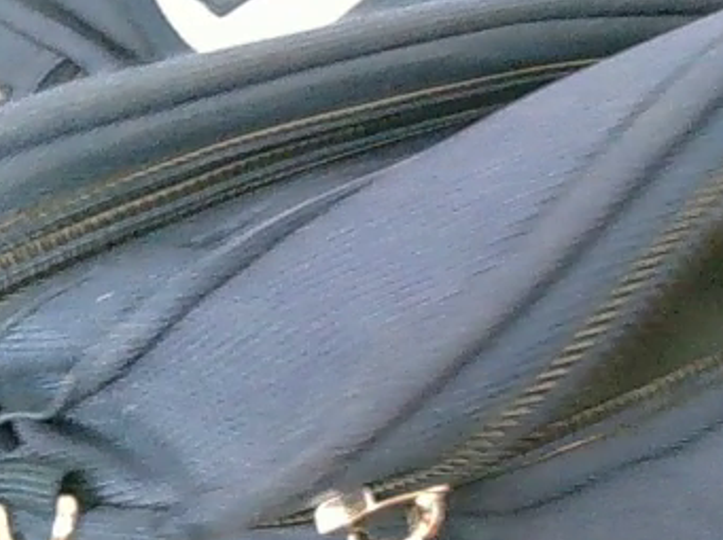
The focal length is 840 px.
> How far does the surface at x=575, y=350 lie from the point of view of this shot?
Somewhere near 0.079 metres.
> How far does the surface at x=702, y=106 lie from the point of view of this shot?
Somewhere near 0.079 metres.
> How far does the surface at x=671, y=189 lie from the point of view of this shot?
Somewhere near 0.079 metres.
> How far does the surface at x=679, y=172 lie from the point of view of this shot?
Somewhere near 0.079 metres.
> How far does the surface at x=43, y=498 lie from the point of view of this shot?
Somewhere near 0.095 metres.
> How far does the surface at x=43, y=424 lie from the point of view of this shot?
Somewhere near 0.099 metres.
